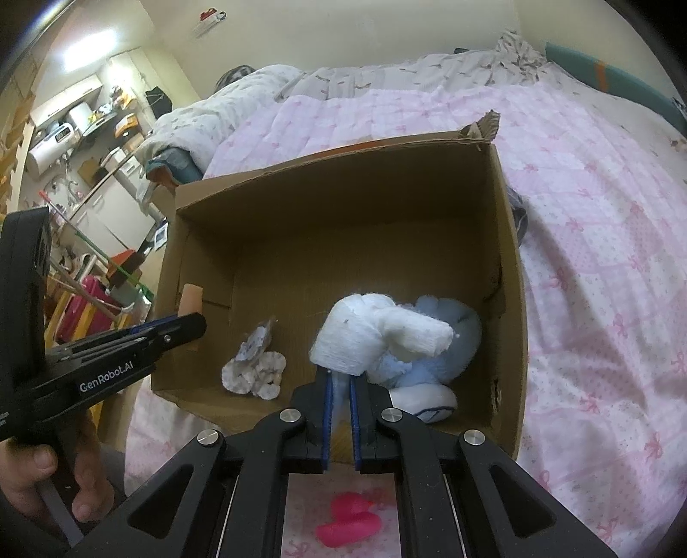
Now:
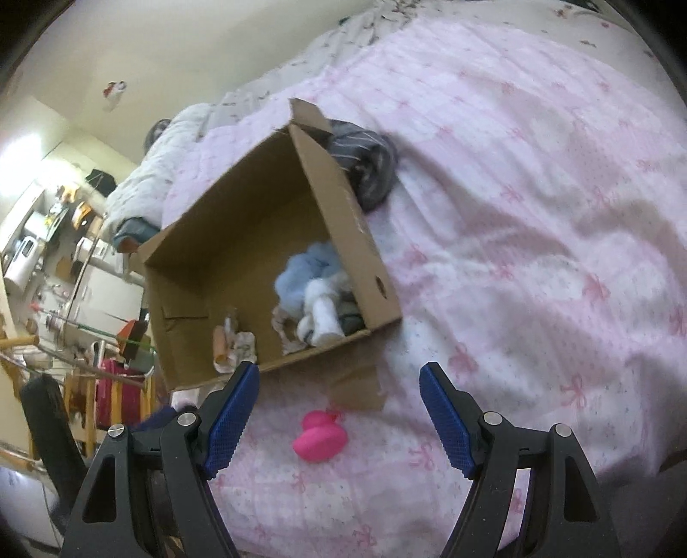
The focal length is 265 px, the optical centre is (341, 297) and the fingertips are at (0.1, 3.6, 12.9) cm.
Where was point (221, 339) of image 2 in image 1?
[247, 353]
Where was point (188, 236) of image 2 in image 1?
[247, 204]
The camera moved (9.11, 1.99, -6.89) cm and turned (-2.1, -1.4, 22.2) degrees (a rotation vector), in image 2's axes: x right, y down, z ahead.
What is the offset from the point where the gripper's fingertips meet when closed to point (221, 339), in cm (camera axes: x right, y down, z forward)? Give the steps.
Same point in image 1: (247, 353)
Lens distortion: too large to triangulate
Estimated depth ≈ 29.9 cm
Right of the camera ≈ -14.7 cm
Down from the camera ≈ 5.1 cm
From the fingertips = (right, down, depth) − fingertips = (-14.7, 5.1, 29.9) − (0.1, 3.6, 12.9) = (-14.8, 1.5, 17.0) cm
Between the fingers? no
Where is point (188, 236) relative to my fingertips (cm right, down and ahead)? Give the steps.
Same point in image 1: (247, 204)
Lens distortion: too large to triangulate
Estimated depth ≈ 28.0 cm
Right of the camera ≈ -18.8 cm
Down from the camera ≈ -7.5 cm
From the fingertips = (right, down, depth) − fingertips = (-18.8, -7.5, 28.0) − (0.1, 3.6, 12.9) = (-18.9, -11.1, 15.1) cm
Between the fingers? no
